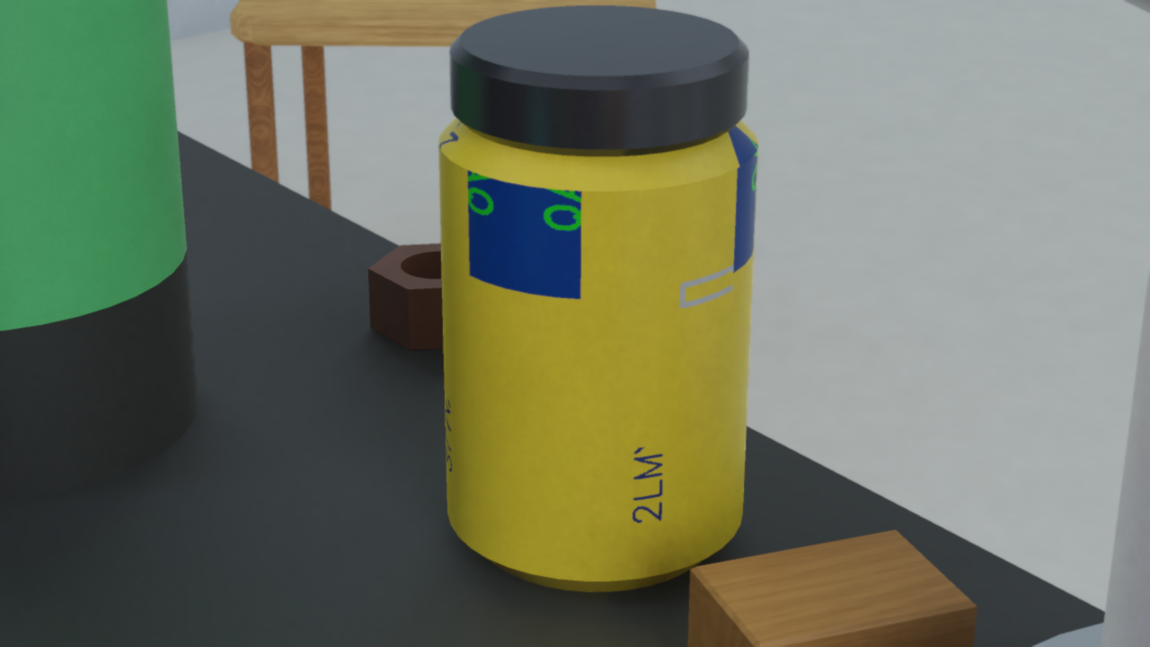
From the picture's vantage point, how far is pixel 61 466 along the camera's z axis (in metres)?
0.421

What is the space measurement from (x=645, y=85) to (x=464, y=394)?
0.074 metres

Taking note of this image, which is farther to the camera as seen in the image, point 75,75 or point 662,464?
point 75,75

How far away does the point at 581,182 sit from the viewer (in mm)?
347

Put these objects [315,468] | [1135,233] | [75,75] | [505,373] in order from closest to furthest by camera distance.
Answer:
[505,373], [75,75], [315,468], [1135,233]

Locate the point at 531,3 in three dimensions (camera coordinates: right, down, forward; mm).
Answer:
(-45, -333, 2012)

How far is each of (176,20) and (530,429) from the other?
3428 millimetres

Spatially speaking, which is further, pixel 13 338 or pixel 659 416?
pixel 13 338

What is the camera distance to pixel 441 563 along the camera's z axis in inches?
15.57

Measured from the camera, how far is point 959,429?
2.132m

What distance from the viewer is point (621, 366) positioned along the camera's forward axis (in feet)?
1.180

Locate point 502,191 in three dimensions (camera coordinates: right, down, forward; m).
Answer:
(-0.013, -0.024, 0.352)

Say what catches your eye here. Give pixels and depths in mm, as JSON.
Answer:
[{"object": "jar", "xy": [597, 292], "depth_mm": 354}]

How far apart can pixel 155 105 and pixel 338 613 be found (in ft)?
0.394

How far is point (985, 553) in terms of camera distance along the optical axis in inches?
15.76

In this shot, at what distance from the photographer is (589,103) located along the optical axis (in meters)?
0.342

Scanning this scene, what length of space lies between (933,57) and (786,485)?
3.247 metres

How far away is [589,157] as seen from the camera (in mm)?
349
